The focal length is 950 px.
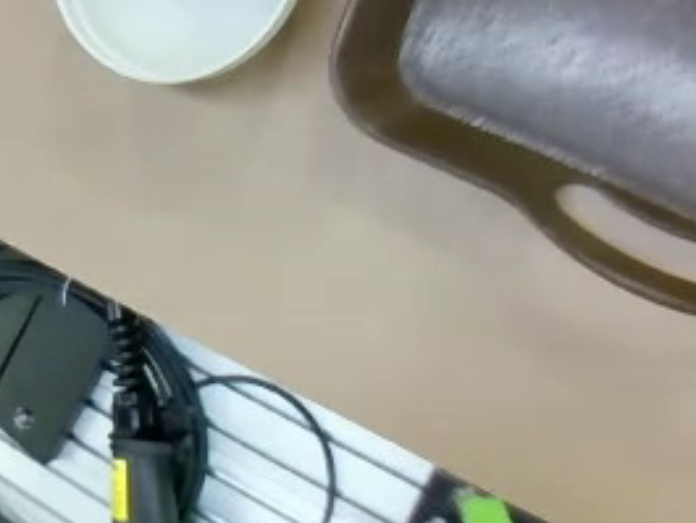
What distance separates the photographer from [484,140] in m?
0.378

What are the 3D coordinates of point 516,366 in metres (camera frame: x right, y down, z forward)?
(0.070, 0.043, 0.390)

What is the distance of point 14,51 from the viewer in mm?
439

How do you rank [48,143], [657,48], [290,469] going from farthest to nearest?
1. [290,469]
2. [48,143]
3. [657,48]

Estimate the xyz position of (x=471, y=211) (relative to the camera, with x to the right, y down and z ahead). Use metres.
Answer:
(0.051, -0.020, 0.389)

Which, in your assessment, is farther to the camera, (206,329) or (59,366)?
(59,366)

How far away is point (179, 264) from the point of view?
426 millimetres

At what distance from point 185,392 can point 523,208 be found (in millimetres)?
298

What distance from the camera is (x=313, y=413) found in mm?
572

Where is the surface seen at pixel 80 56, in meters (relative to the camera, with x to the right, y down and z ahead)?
(-0.124, -0.097, 0.429)

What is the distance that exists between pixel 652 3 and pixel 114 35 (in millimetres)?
225

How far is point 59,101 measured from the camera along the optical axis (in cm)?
43.4

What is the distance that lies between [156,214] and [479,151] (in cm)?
15.0

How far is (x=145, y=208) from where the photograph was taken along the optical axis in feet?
1.405

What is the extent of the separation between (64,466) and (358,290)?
1.034 ft

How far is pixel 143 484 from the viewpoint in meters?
0.556

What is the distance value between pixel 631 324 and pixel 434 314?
0.082 metres

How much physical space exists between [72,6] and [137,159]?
0.079 meters

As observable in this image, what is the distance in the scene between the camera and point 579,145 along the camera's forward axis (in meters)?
0.372

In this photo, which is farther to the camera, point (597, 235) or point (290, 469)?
point (290, 469)

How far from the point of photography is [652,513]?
37.9 cm

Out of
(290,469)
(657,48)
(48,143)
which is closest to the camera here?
(657,48)
